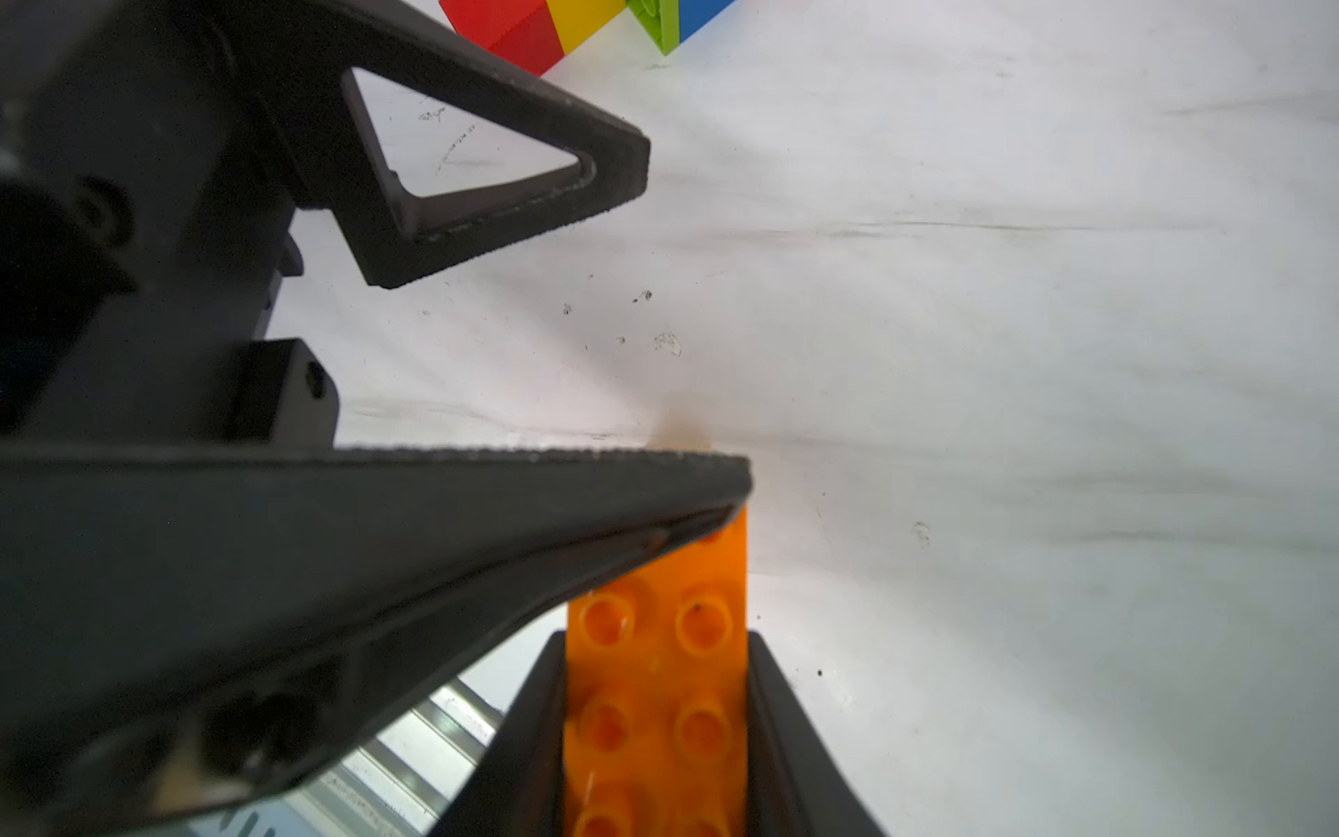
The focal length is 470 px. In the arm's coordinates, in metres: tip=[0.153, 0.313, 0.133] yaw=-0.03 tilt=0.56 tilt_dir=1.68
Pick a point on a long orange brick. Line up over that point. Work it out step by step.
Long orange brick: pixel (656, 695)
Going straight down, the gripper lands at: (657, 668)
Offset right in the image ~ 0.002 m
Offset up in the image ~ 0.004 m
Image right, in the arm's axes = (cos(yaw), sin(yaw)) = (cos(-0.03), sin(-0.03)) = (1.000, -0.030)
Image up, in the arm's axes = (-sin(yaw), cos(yaw)) = (0.030, 1.000)
Move = offset right * image right + offset up * image up = 0.002 * (1.000, -0.030) + 0.004 * (0.030, 1.000) = (0.002, 0.004) m
Goal = tip + move = (0.153, 0.313) + (0.002, 0.004) = (0.155, 0.317) m
Distance to move = sqrt(0.002**2 + 0.004**2) = 0.004 m
Lined up already (within 0.02 m)? 0.004 < 0.02, so yes
